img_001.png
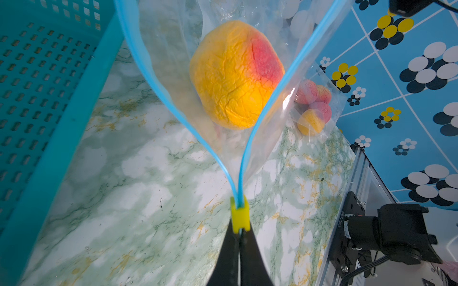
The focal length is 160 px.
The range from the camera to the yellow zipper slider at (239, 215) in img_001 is 88 mm.
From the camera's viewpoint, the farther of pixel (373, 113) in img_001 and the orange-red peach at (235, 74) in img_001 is pixel (373, 113) in img_001.
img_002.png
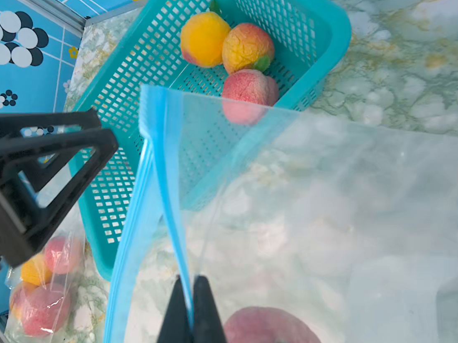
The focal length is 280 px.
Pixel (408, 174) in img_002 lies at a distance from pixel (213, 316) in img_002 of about 271 mm.
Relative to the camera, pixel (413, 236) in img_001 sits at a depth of 278 mm.
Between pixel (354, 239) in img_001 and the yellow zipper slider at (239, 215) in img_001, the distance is 417 mm.
